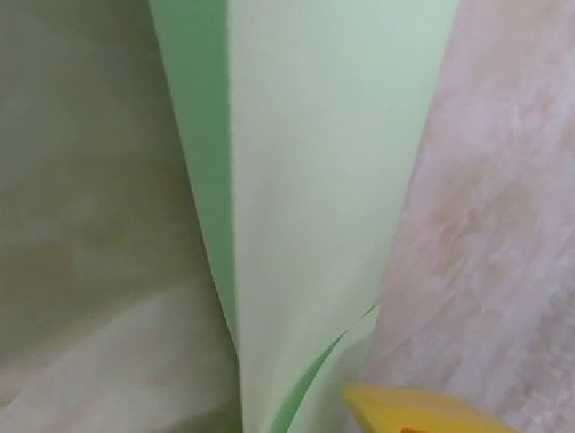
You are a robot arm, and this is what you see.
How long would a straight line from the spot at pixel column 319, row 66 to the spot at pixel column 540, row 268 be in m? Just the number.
0.190
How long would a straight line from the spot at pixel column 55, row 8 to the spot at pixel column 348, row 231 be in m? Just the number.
0.083
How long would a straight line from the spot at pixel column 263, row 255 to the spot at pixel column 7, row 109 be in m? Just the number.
0.058
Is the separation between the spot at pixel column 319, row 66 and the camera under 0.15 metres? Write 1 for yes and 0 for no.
1
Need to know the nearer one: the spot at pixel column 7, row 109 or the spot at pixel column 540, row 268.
spot at pixel column 7, row 109
